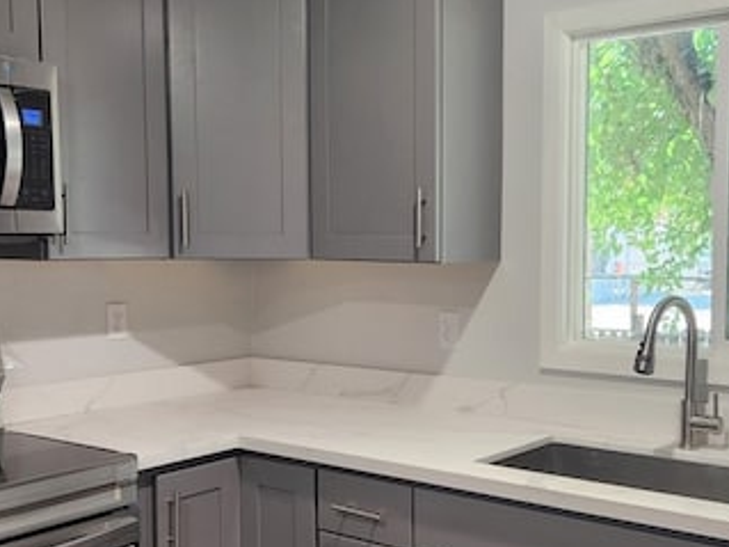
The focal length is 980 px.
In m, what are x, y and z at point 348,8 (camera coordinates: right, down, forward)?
(-0.04, -0.69, 2.59)

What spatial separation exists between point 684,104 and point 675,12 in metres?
0.23

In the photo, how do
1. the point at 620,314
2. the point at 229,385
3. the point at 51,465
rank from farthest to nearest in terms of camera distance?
the point at 229,385 → the point at 620,314 → the point at 51,465

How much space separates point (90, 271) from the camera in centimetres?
279

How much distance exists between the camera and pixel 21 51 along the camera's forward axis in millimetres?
2285

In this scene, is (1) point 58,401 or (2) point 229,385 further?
(2) point 229,385

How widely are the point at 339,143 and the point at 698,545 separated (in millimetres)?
1396

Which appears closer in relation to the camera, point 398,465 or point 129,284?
point 398,465

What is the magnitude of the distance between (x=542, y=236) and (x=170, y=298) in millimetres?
1152

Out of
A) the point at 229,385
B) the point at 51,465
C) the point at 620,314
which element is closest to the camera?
the point at 51,465

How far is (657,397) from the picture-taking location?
2.37 m

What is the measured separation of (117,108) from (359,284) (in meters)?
0.90

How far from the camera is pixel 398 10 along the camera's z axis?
2.49m

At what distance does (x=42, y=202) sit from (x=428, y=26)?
1.00 metres

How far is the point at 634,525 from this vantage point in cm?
179

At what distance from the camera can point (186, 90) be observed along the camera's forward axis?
2.58 metres

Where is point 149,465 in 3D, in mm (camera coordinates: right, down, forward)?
(-474, 426, 2212)

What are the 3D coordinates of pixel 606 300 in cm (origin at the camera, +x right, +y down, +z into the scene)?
(64, 7, 254)

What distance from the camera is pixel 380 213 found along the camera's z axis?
2545 millimetres

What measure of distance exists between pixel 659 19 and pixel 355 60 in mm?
773

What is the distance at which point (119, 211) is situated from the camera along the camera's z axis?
8.15 feet

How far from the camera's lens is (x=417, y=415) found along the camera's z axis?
2.70 metres
